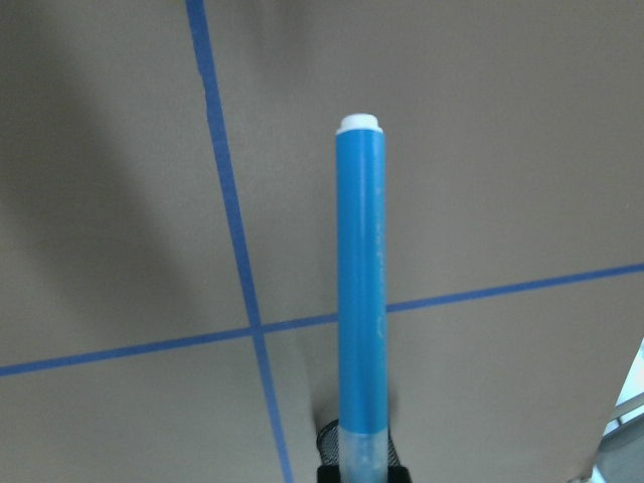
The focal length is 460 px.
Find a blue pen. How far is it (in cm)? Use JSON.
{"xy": [363, 433], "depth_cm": 13.0}
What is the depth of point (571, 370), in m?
0.54
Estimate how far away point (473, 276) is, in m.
0.43
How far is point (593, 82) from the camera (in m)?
0.34
